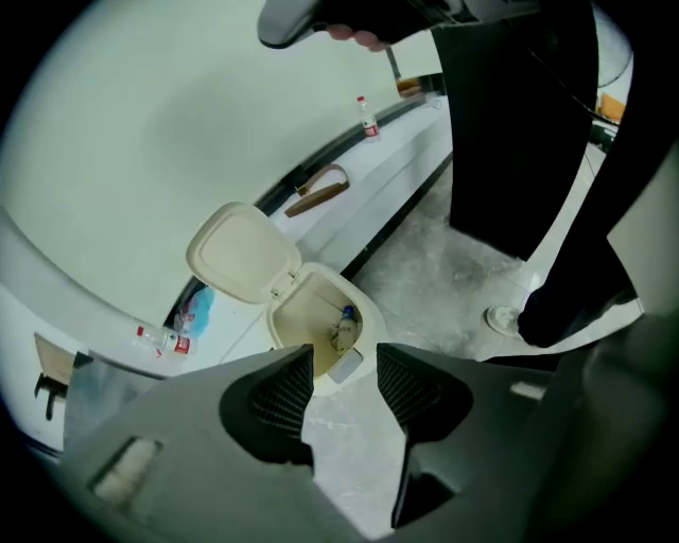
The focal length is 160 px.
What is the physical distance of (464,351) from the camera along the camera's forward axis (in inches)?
17.81

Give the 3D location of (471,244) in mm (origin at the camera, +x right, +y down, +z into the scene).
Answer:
(619, -110, 634)

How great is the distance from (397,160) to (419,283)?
54.5 cm

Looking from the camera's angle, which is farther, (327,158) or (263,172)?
(327,158)

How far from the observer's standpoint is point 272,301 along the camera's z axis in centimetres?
38.2

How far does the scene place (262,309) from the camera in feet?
1.731

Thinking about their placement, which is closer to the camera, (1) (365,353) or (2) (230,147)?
(1) (365,353)

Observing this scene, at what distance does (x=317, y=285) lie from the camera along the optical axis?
482 mm

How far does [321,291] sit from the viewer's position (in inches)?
20.34

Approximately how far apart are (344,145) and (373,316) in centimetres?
86.2

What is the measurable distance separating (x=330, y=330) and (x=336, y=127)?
2.870 feet

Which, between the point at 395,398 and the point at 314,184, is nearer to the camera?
the point at 395,398

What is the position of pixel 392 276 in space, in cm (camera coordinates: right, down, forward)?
(23.9, 4.2, 73.5)

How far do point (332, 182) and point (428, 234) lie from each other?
0.542m

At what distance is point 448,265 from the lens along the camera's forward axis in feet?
2.101

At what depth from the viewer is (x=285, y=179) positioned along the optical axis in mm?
622

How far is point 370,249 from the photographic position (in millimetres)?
831

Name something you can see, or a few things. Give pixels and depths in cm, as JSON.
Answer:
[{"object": "bin", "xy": [308, 307], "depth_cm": 48.7}]
